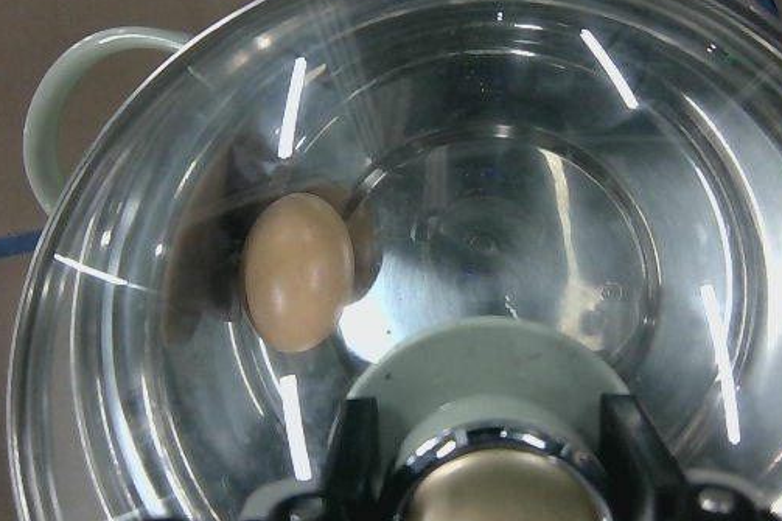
Prompt: Which side of the brown egg near column 297, row 249 would I tap, right or left as seen in the image, to move it farther from the lid?
Response: right

Prompt: Seen from the camera, does reaching the lid from its left put the hand between the brown egg near column 297, row 249 and the lid?
Response: yes

Prompt: Ranking the objects by how close they appear to the image's bottom edge, closest first, does the brown egg near column 297, row 249 rank above the lid?
Response: yes

